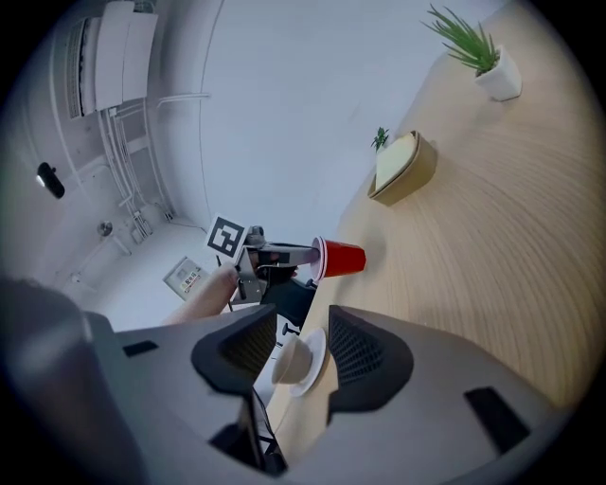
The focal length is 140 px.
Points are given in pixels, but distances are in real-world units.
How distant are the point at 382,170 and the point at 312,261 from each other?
0.260m

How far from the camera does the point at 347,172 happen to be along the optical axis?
0.797m

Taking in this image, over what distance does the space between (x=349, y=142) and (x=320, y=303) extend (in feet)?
2.620

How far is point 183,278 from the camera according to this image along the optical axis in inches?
60.17

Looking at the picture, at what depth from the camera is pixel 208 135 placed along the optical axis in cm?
95.2

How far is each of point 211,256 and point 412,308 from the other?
2.229 metres

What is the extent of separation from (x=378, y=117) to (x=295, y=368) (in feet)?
3.218

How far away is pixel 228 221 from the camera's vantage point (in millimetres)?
207

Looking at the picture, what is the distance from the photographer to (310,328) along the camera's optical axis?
0.368 metres

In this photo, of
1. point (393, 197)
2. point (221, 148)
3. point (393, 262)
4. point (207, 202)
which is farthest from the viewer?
point (207, 202)

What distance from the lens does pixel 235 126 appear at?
2.747 ft

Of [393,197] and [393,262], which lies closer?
[393,262]

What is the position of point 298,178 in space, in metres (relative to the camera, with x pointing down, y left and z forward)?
(-0.395, 0.017, 0.946)

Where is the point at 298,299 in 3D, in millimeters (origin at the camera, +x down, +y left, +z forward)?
(776, 30, 1644)

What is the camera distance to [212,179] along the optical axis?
4.128ft

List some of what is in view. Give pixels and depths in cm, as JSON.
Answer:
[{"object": "teacup", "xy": [289, 357], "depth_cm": 21.4}]

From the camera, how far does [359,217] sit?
1.690 feet

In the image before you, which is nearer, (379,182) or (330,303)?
(379,182)
